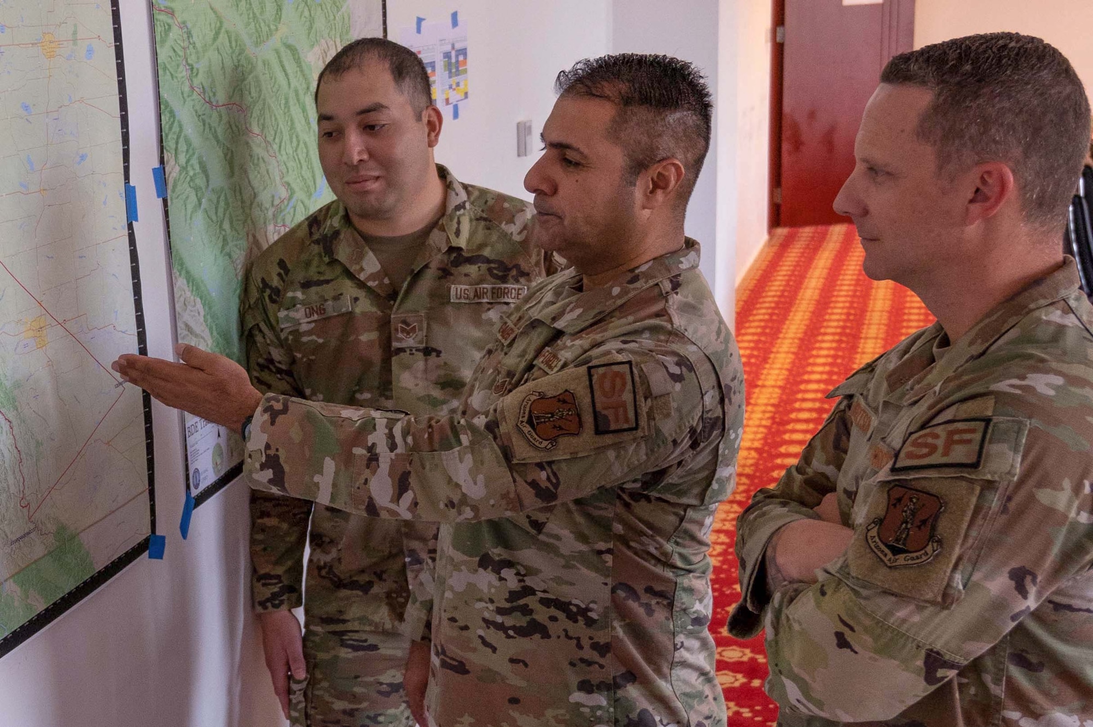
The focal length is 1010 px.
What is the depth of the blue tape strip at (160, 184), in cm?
156.7
